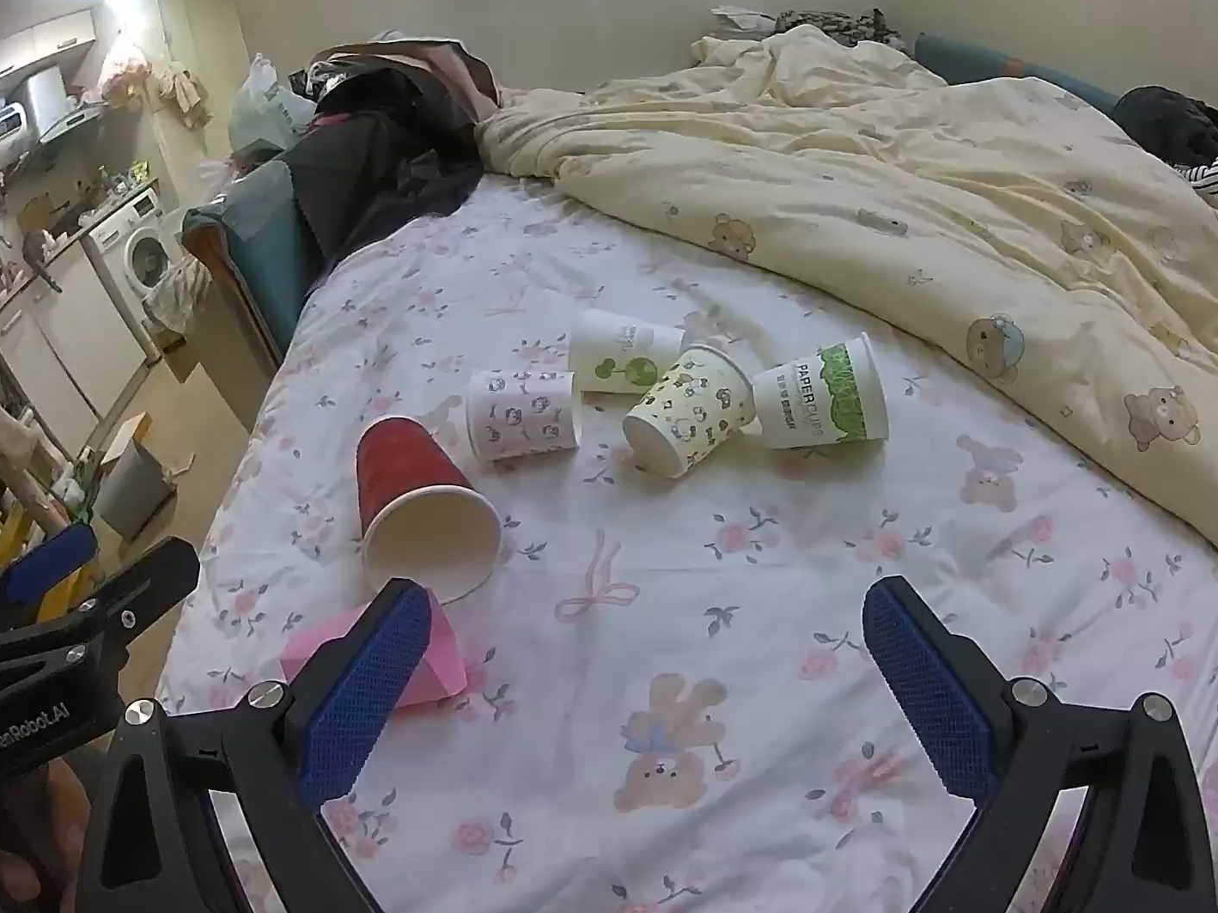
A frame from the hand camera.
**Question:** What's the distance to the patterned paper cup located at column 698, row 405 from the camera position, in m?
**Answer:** About 0.330 metres.

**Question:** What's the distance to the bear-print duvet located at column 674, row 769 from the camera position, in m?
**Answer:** About 0.215 metres.

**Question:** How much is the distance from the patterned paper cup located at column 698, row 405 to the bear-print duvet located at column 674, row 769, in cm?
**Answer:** About 21.2 centimetres.

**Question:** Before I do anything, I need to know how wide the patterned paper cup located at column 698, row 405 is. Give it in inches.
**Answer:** About 2.2 inches.

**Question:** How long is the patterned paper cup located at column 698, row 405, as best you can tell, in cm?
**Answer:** About 8.9 centimetres.

